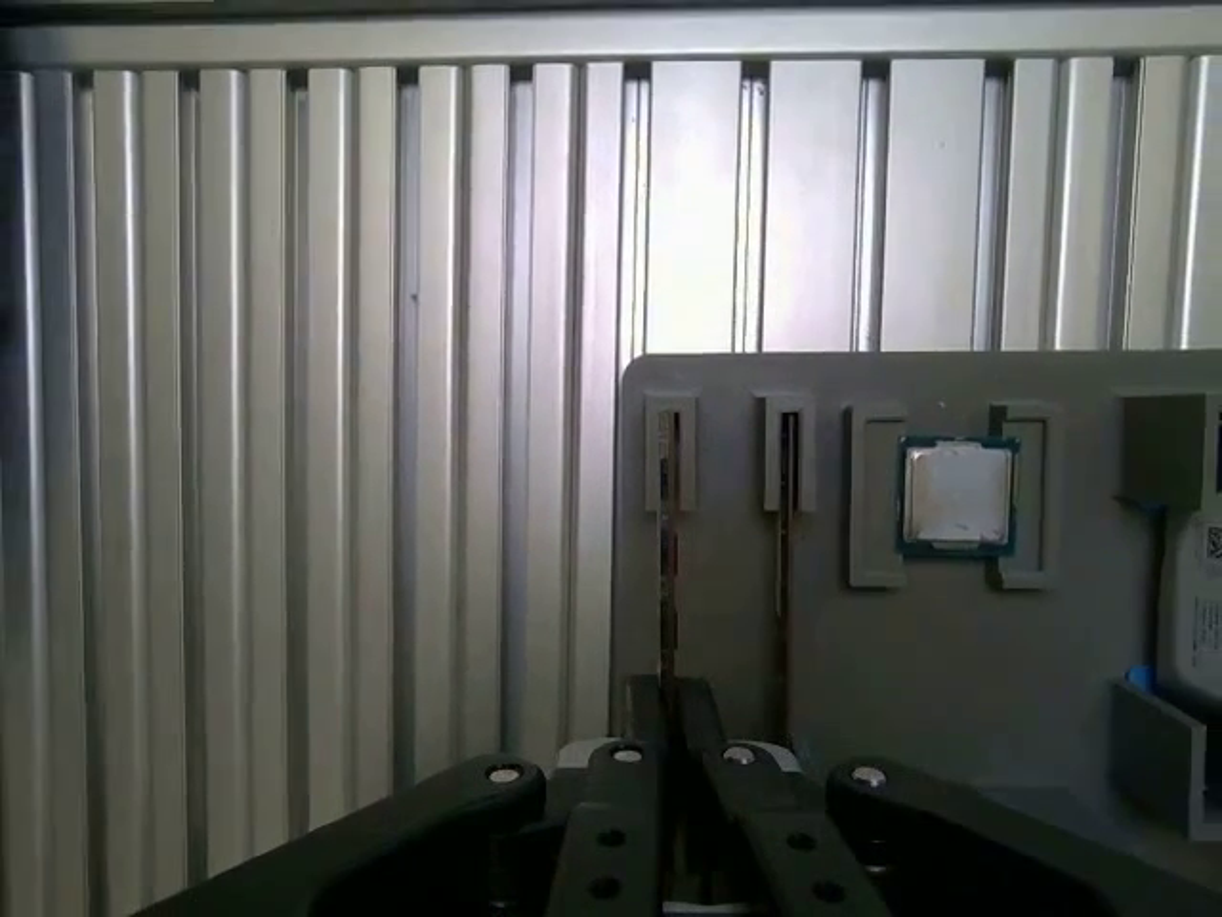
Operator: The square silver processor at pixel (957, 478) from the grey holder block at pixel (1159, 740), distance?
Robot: 9.6cm
